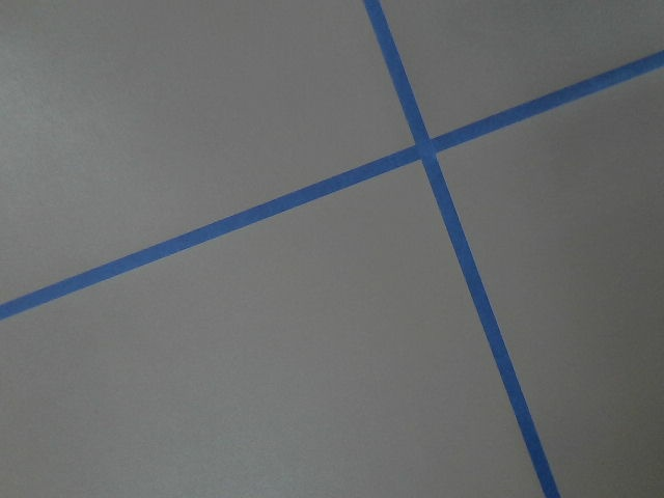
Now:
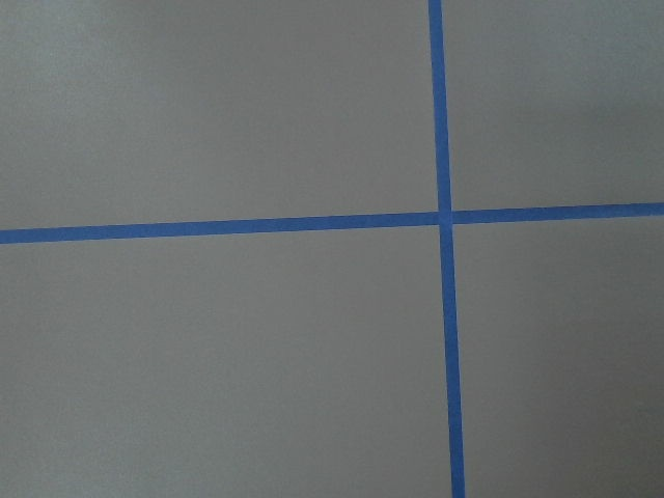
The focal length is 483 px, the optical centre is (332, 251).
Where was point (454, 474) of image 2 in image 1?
[520, 416]
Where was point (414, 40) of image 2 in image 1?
out of view
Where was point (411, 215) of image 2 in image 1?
[387, 158]
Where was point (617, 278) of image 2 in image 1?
[637, 152]
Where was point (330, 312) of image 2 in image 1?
[335, 289]
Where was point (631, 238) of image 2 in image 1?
[639, 102]
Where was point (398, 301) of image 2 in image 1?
[403, 254]
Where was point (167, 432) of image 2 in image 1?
[211, 460]
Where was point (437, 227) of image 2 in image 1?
[420, 162]
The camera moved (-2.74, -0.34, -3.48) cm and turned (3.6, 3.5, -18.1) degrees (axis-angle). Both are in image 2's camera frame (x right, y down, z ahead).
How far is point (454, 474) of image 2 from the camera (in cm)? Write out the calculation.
Match in image 1: (520, 416)
Lens distortion: small
Corrected for the turn = (520, 416) rotated by (-3.6, -3.5, 18.1) degrees = (427, 493)
Disparity in x = 427 - 454 = -27 px
Pixels from centre = 427 - 332 = 95 px
Depth = (focal length · move right - pixels from centre · move ahead) / disparity = (483 · (-2.74) - 95 · (-3.48)) / (-27) = (-1323.42 - (-330.6)) / (-27) = -992.82 / (-27) = 36.8 cm
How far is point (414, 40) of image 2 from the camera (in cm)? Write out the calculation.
Match in image 1: out of view, so can't triangulate
Depth by eye ≈ 36.7 cm
